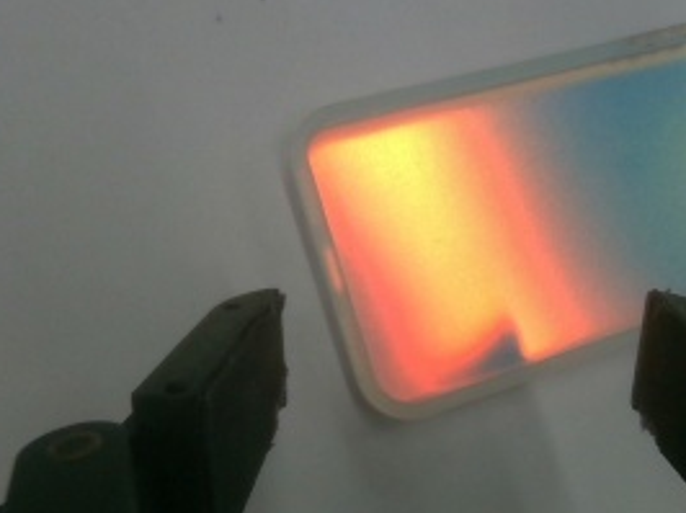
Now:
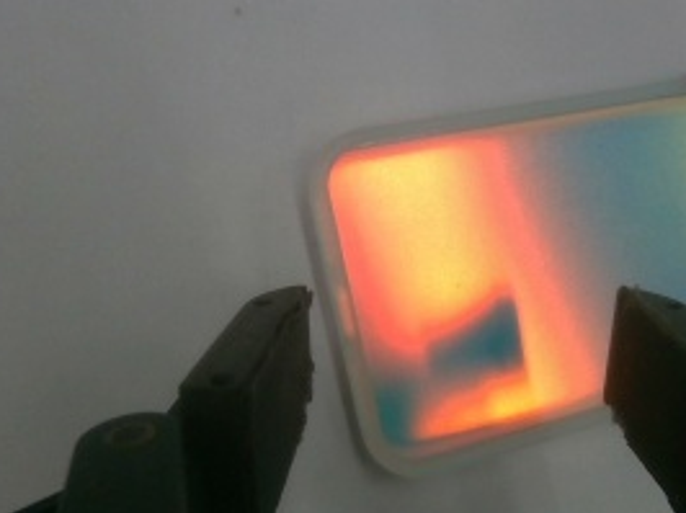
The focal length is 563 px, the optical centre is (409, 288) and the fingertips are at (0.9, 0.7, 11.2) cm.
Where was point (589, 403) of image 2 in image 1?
[583, 343]
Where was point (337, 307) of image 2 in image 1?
[326, 267]
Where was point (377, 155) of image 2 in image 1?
[355, 133]
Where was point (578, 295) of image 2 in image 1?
[556, 244]
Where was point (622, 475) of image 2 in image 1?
[626, 411]
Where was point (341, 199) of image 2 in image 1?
[322, 170]
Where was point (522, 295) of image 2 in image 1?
[503, 247]
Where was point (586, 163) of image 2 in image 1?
[550, 124]
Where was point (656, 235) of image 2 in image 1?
[622, 185]
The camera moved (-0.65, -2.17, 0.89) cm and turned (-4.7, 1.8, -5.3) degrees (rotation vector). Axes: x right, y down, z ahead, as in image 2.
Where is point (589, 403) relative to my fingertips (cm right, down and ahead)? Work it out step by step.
Match in image 1: (583, 343)
Lens distortion: small
With the camera's turn undone = (583, 343) rotated by (4.7, -1.8, 5.3) degrees = (559, 311)
Disparity in y = 311 - 403 = -92 px
Pixels from centre = 311 - 288 = 23 px
Depth = (focal length * move down - pixels from centre * move ahead) / disparity = (563 * (-2.17) - 23 * 0.89) / (-92) = (-1221.71 - 20.47) / (-92) = -1242.18 / (-92) = 13.5 cm
Right of the camera = (x - centre x) * depth / focal length = (589 - 409) * 13.5 / 563 = 4.3 cm
Down from the camera = (y - centre y) * depth / focal length = (403 - 288) * 13.5 / 563 = 2.8 cm
From the fingertips = (right, down, depth) - fingertips = (4.3, 2.8, 13.5) - (0.9, 0.7, 11.2) = (3.4, 2.1, 2.3) cm
Between the fingers? no
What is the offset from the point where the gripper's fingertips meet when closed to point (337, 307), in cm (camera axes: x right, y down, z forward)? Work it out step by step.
Match in image 1: (326, 267)
Lens distortion: small
With the camera's turn undone = (326, 267) rotated by (4.7, -1.8, 5.3) degrees = (312, 212)
Disparity in y = 212 - 307 = -95 px
Pixels from centre = 212 - 288 = -76 px
Depth = (focal length * move down - pixels from centre * move ahead) / disparity = (563 * (-2.17) - (-76) * 0.89) / (-95) = (-1221.71 - (-67.64)) / (-95) = -1154.07 / (-95) = 12.1 cm
Right of the camera = (x - centre x) * depth / focal length = (337 - 409) * 12.1 / 563 = -1.5 cm
Down from the camera = (y - centre y) * depth / focal length = (307 - 288) * 12.1 / 563 = 0.4 cm
From the fingertips = (right, down, depth) - fingertips = (-1.5, 0.4, 12.1) - (0.9, 0.7, 11.2) = (-2.4, -0.3, 0.9) cm
Between the fingers? maybe
